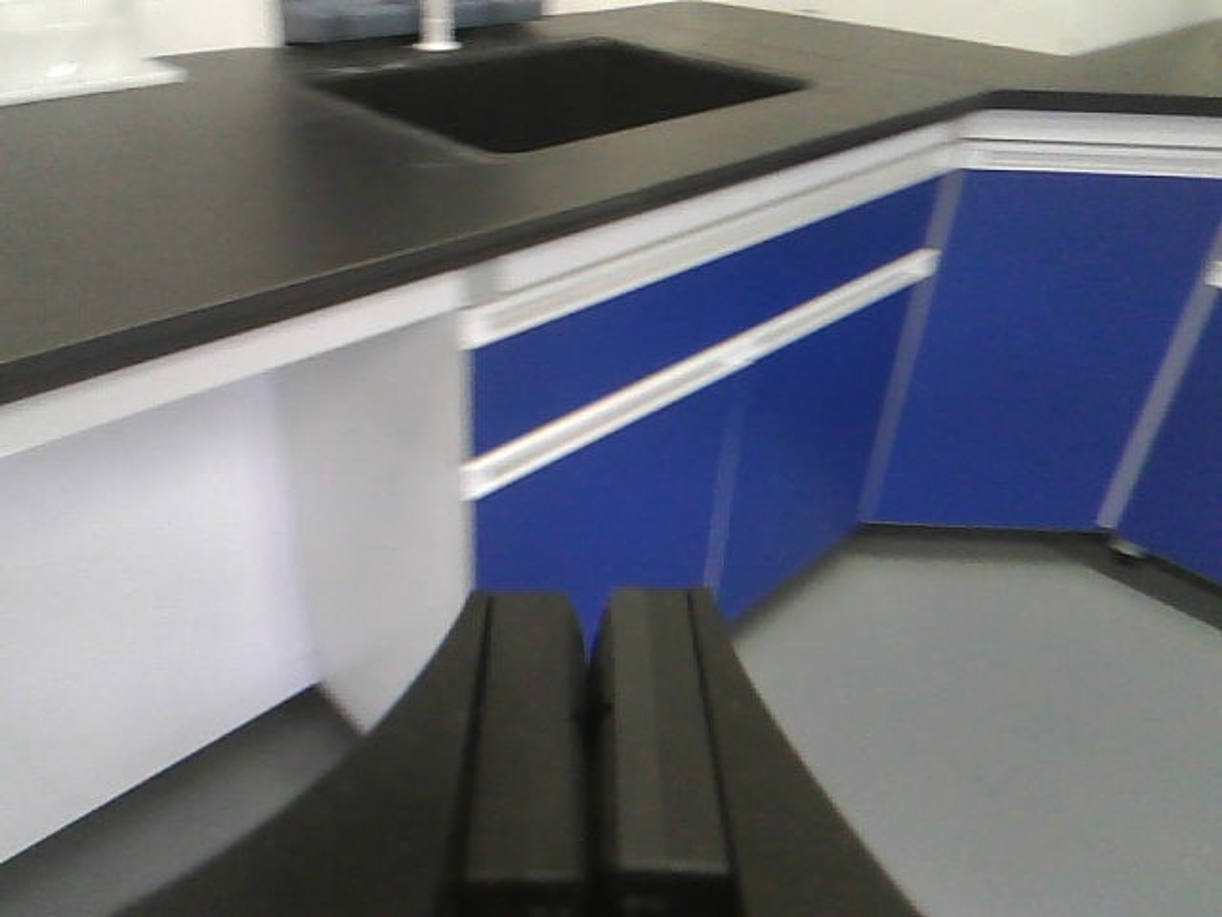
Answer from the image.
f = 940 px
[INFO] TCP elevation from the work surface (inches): 5.9
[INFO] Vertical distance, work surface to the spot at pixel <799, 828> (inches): 6.6
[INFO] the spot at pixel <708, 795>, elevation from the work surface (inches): 6.6
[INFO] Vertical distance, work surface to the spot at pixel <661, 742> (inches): 6.5
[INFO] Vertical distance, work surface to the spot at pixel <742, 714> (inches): 6.4
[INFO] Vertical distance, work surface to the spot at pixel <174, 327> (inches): 0.0
